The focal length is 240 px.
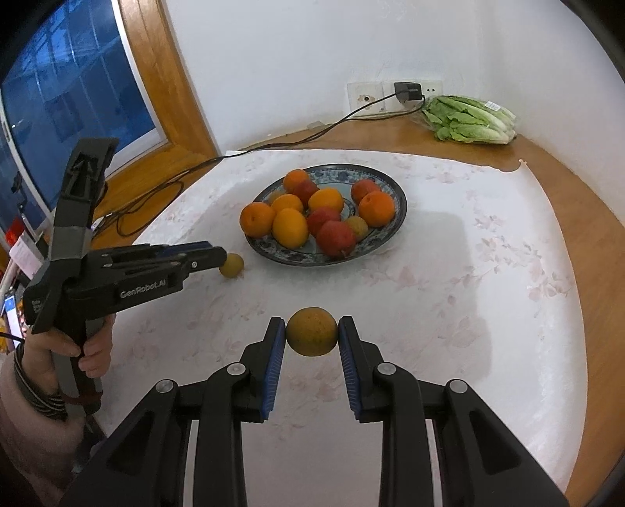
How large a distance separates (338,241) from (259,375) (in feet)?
0.432

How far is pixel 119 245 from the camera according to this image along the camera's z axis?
361mm

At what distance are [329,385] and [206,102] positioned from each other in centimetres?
56.4

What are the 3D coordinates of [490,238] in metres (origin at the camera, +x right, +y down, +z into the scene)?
(0.180, -0.024, 0.196)

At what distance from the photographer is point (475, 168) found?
0.944 ft

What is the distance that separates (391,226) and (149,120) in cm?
66.9

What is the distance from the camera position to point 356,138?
0.422m

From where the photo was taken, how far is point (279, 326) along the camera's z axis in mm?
110

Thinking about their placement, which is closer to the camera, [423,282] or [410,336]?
[410,336]

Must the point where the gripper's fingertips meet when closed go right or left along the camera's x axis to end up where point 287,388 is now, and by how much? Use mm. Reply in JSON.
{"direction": "left", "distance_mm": 19}

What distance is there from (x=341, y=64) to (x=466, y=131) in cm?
30.9

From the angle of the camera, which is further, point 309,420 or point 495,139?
point 495,139

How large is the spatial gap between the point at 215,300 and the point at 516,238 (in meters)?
0.319

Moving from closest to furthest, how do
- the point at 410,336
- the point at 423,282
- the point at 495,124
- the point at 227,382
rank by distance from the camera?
the point at 227,382, the point at 410,336, the point at 423,282, the point at 495,124

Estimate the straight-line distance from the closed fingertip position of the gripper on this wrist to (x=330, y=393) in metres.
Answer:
0.056

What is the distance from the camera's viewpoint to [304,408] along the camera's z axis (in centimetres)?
14.1

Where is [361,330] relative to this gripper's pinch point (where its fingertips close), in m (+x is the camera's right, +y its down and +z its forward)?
(0.035, 0.015, 0.044)

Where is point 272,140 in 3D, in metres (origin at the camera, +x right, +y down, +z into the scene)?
(-0.097, -0.284, 0.504)

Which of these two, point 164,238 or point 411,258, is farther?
point 164,238

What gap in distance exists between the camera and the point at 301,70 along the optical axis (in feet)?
1.330

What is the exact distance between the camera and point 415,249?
0.211 metres

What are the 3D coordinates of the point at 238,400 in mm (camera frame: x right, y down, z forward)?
(-25, 46, 68)

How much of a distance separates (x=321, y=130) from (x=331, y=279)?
1.363ft

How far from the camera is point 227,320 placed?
0.654ft

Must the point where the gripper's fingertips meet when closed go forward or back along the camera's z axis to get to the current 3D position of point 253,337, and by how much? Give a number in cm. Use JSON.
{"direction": "forward", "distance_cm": 5.5}

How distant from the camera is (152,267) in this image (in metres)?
0.124

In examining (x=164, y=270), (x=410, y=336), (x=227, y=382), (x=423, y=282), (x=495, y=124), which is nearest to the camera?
(x=227, y=382)
